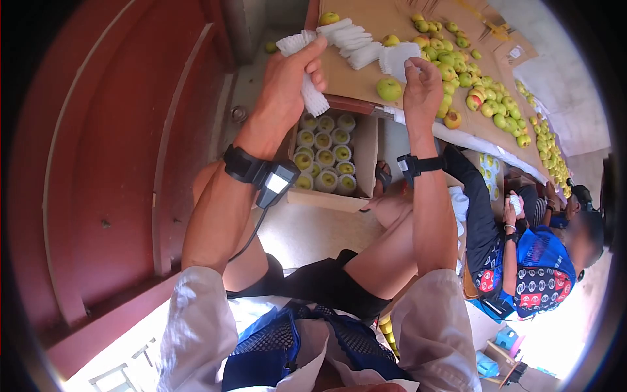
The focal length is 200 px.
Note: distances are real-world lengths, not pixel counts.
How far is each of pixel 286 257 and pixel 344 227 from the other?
27.4 centimetres

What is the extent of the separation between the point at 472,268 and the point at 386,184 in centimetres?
53.6

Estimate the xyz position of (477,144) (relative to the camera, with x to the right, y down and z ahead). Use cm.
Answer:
(56.0, -19.9, 48.4)

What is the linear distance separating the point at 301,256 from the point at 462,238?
2.250 ft

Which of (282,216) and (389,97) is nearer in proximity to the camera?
(389,97)

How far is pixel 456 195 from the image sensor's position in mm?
664

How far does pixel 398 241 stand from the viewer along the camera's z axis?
0.396 metres

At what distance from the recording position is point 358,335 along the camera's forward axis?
27.0 centimetres

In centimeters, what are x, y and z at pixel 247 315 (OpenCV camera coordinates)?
(-14.4, 25.4, 38.5)

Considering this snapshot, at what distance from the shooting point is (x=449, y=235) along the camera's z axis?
0.907 feet

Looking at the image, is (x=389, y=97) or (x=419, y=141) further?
(x=389, y=97)

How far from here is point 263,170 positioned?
245mm

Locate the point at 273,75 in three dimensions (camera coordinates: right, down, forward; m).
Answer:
(-0.045, -0.149, 0.198)

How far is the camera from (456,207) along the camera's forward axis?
0.665 meters

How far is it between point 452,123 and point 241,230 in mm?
581

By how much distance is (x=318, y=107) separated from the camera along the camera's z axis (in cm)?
26.5

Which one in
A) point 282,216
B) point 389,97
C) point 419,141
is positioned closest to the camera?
point 419,141

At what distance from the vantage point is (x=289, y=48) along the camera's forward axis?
19.9 cm

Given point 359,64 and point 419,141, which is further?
point 359,64

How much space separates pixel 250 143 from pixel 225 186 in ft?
0.204

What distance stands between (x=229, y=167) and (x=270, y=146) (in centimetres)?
5.7

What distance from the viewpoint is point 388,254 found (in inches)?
15.67

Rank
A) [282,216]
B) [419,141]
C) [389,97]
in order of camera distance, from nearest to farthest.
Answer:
[419,141] < [389,97] < [282,216]
